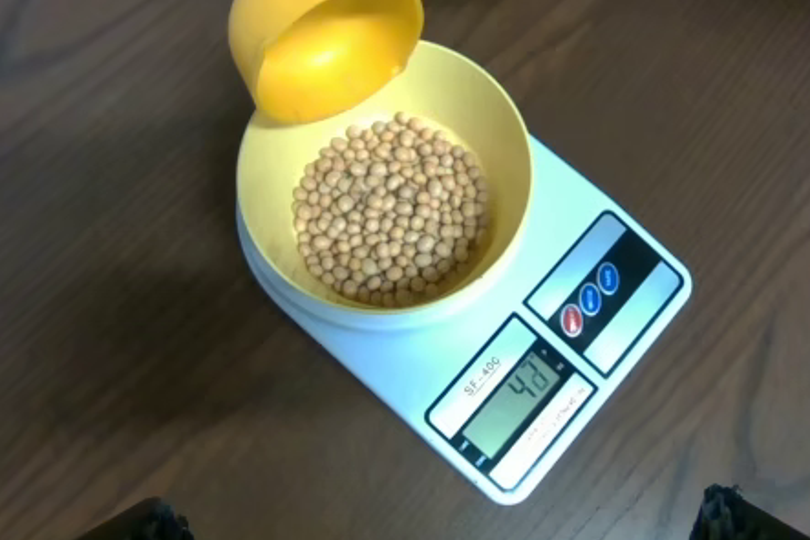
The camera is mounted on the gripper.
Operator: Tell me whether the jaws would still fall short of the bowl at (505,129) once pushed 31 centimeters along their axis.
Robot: No
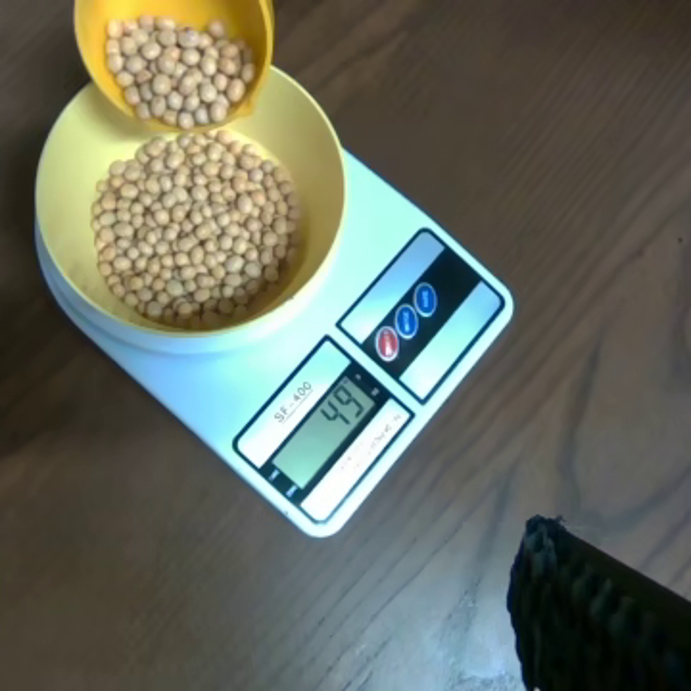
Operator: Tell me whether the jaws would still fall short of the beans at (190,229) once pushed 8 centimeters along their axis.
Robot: Yes
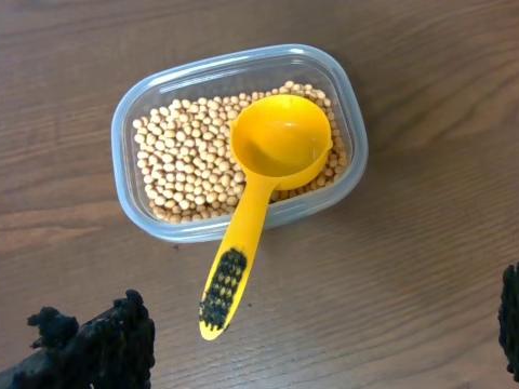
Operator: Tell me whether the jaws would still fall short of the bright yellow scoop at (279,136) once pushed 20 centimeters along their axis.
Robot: No
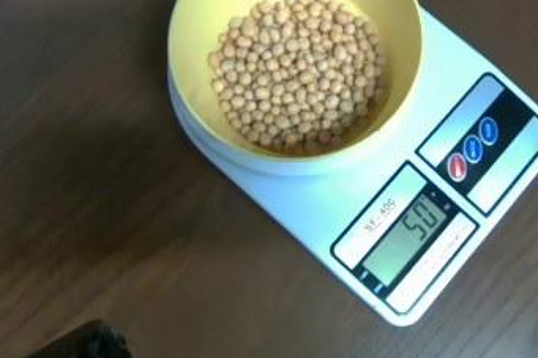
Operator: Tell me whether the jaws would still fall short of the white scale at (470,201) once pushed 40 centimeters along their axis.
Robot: No
